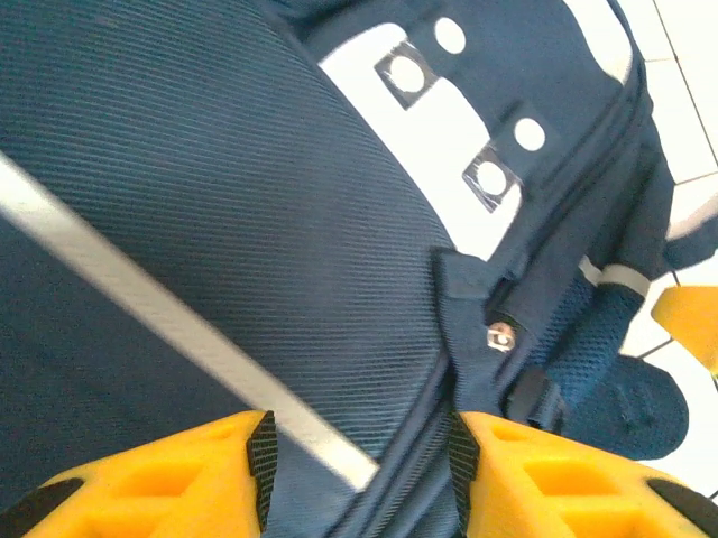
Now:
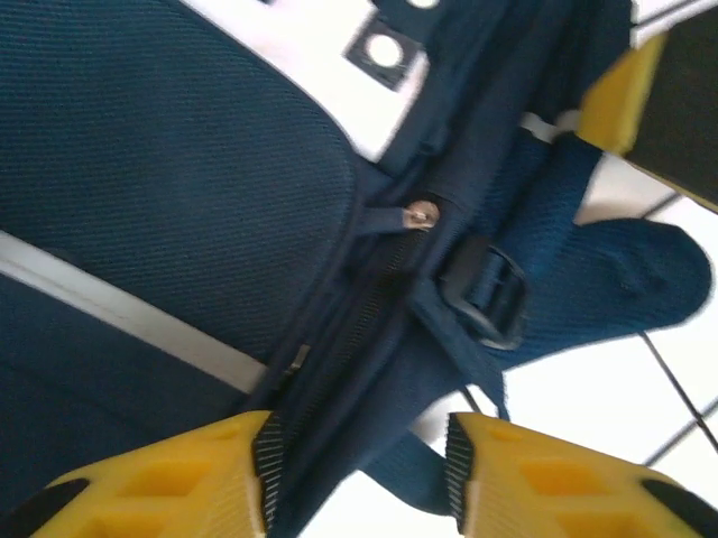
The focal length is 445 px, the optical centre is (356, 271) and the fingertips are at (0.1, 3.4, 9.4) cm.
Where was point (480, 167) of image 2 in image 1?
[548, 301]
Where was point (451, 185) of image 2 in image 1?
[526, 313]
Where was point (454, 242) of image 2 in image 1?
[521, 368]
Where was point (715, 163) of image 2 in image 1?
out of view
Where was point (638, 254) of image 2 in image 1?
[638, 392]
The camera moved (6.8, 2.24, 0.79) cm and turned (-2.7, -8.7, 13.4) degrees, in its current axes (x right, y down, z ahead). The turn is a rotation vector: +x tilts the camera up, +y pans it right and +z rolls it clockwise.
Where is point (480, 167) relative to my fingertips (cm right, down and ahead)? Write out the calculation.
Match in image 1: (548, 301)
Lens distortion: small
Without the rotation = (548, 301) rotated by (2.7, 8.7, -13.4) degrees = (633, 224)
Disparity in x = 633 - 480 = 153 px
Pixels from centre = 633 - 356 = 277 px
Depth = (focal length * move right - pixels from centre * move ahead) / disparity = (445 * 6.8 - 277 * 0.79) / 153 = (3026 - 218.83) / 153 = 2807.17 / 153 = 18.3 cm
Right of the camera = (x - centre x) * depth / focal length = (480 - 356) * 18.3 / 445 = 5.1 cm
Down from the camera = (y - centre y) * depth / focal length = (167 - 271) * 18.3 / 445 = -4.3 cm
Offset = (right, down, depth) - fingertips = (5.1, -4.3, 18.3) - (0.1, 3.4, 9.4) = (5.0, -7.7, 8.9) cm
If I closed now, would that point be between the fingertips? no
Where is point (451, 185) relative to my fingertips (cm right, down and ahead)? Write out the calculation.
Match in image 1: (526, 313)
Lens distortion: small
Without the rotation = (526, 313) rotated by (2.7, 8.7, -13.4) degrees = (611, 243)
Disparity in x = 611 - 451 = 160 px
Pixels from centre = 611 - 356 = 255 px
Depth = (focal length * move right - pixels from centre * move ahead) / disparity = (445 * 6.8 - 255 * 0.79) / 160 = (3026 - 201.45) / 160 = 2824.55 / 160 = 17.7 cm
Right of the camera = (x - centre x) * depth / focal length = (451 - 356) * 17.7 / 445 = 3.8 cm
Down from the camera = (y - centre y) * depth / focal length = (185 - 271) * 17.7 / 445 = -3.4 cm
Offset = (right, down, depth) - fingertips = (3.8, -3.4, 17.7) - (0.1, 3.4, 9.4) = (3.7, -6.8, 8.3) cm
If I closed now, would that point be between the fingertips? no
